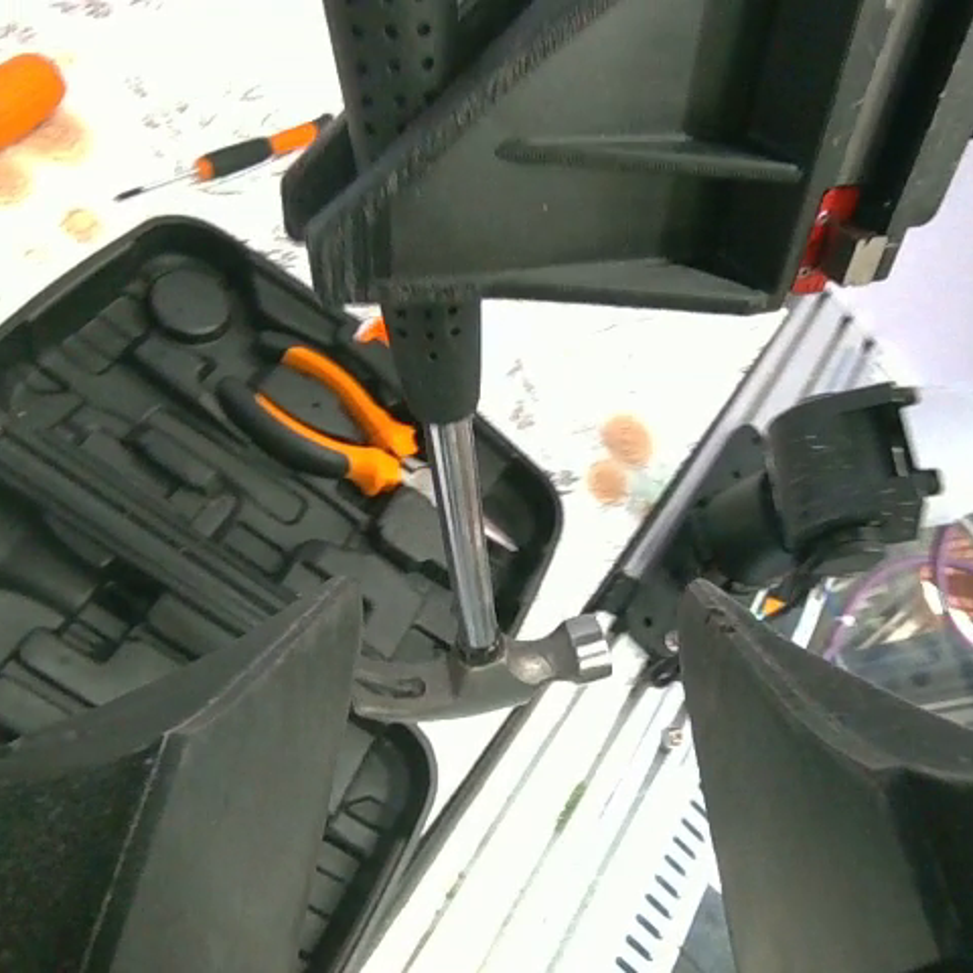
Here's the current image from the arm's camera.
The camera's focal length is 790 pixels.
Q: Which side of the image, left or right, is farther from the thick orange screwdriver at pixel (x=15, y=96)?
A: right
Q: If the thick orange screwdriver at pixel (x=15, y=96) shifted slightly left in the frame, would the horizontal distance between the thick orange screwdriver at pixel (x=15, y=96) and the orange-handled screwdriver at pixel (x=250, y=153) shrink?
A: no
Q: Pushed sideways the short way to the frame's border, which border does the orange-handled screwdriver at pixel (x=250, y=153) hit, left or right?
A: left
